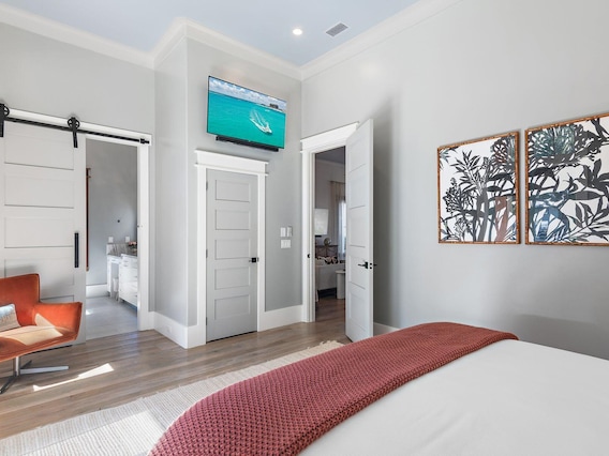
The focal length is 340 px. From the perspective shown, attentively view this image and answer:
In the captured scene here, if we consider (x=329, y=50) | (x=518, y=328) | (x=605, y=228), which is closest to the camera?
(x=605, y=228)

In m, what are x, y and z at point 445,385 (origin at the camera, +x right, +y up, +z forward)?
(0.49, -0.55, 1.17)

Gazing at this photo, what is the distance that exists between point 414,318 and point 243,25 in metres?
3.46

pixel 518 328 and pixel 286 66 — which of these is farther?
pixel 286 66

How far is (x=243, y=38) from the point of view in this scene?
3.83 m

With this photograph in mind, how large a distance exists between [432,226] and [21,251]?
399 cm

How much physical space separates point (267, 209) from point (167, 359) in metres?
1.97

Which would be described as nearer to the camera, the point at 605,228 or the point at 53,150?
the point at 605,228

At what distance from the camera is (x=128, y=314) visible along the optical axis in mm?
4984

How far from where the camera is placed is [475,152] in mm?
2839

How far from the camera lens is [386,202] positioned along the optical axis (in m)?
3.60

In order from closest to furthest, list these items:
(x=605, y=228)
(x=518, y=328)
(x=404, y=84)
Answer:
1. (x=605, y=228)
2. (x=518, y=328)
3. (x=404, y=84)

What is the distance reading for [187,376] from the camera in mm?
2890

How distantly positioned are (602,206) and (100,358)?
4304 mm

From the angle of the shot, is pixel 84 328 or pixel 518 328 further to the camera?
pixel 84 328

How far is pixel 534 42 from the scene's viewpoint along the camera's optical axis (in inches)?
98.8

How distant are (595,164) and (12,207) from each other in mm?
4928

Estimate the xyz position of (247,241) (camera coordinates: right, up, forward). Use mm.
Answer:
(-684, -160, 4131)

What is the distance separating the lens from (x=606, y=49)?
2190mm

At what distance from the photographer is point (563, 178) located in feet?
7.69

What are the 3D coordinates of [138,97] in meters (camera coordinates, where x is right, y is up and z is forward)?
(-1.98, 1.56, 4.17)

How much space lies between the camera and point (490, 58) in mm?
2759

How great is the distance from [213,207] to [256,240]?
674 millimetres
